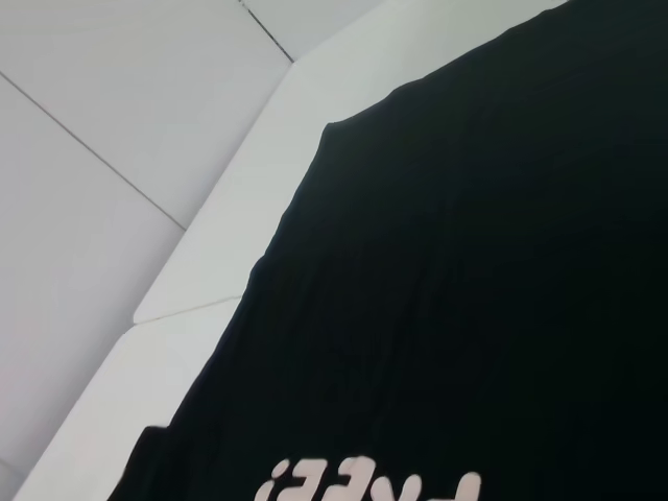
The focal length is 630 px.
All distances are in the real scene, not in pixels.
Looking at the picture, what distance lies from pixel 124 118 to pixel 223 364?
51.1 cm

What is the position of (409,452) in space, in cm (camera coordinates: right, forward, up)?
(3.9, 35.8, -11.3)

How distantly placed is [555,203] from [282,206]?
389 millimetres

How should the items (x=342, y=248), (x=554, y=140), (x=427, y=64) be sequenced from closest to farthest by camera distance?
1. (x=554, y=140)
2. (x=342, y=248)
3. (x=427, y=64)

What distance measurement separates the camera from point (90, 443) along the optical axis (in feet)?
2.209

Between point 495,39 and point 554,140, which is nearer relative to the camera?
point 554,140

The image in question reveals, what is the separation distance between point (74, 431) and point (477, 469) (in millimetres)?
559

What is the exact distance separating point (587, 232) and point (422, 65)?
15.92 inches

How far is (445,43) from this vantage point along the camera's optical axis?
2.362 feet

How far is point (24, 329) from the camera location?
798mm

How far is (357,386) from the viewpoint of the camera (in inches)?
16.84

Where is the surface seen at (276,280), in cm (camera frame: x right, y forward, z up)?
(-6.3, 62.0, -2.8)

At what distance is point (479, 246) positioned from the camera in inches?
17.18

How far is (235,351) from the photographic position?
0.580 meters

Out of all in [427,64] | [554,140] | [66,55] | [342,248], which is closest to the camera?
[554,140]

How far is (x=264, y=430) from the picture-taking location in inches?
18.41

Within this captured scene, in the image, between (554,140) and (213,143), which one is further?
(213,143)

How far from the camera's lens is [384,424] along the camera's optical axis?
1.269ft

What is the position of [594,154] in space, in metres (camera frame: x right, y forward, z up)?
(0.166, 0.418, 0.064)

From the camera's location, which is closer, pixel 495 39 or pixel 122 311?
pixel 495 39

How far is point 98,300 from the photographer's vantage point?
34.49 inches

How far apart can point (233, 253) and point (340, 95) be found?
0.263 metres
